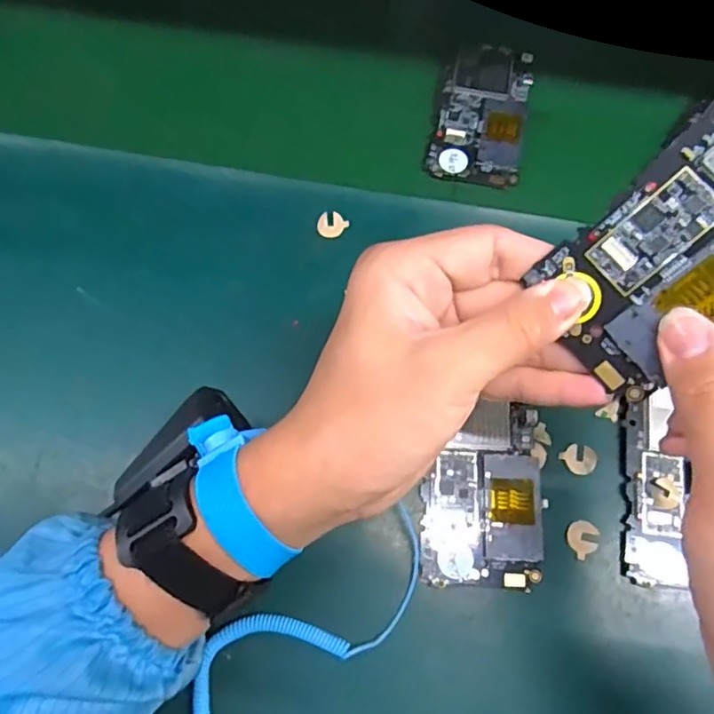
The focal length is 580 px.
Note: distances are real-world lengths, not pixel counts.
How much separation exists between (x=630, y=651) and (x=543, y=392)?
170 millimetres

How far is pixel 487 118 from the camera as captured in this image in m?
0.422

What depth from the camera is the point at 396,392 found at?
204mm

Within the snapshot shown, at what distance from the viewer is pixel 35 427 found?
34.8cm

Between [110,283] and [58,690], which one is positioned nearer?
[58,690]

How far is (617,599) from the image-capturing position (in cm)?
31.5

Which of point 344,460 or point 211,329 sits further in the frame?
point 211,329

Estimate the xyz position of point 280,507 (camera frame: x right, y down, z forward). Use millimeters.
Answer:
(-29, 57, 222)

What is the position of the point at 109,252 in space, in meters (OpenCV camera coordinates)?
(-0.161, -0.068, 0.380)

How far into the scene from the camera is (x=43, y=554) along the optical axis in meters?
0.243

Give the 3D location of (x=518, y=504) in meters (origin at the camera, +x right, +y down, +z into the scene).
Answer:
(0.090, 0.083, 0.326)

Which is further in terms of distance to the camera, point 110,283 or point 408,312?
point 110,283

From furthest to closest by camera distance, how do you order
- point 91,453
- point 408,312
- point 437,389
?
1. point 91,453
2. point 408,312
3. point 437,389

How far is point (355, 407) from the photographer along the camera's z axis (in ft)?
0.693

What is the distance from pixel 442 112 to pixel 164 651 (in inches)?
14.94

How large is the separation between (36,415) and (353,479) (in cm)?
23.6

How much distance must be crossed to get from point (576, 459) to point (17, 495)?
0.325m

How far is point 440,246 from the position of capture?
0.751 ft

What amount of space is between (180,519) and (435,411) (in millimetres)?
111

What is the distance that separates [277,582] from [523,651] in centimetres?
13.5

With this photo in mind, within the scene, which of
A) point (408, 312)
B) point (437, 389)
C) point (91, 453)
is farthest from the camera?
point (91, 453)

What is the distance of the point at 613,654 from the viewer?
0.309 meters

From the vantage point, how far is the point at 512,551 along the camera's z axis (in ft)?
1.050
